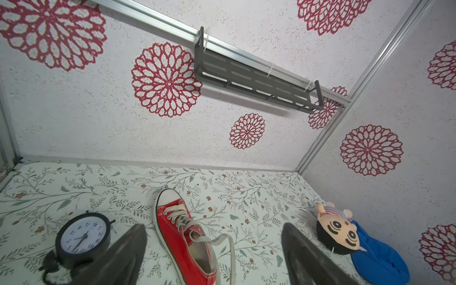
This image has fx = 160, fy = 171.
* **the shoe offset left or right of the fingertips:** left by 6.8cm
* **the shoe above/below tool axis (wrist cam):** down by 25.7cm
* **the white rubber toe cap left-right relation to gripper:** left
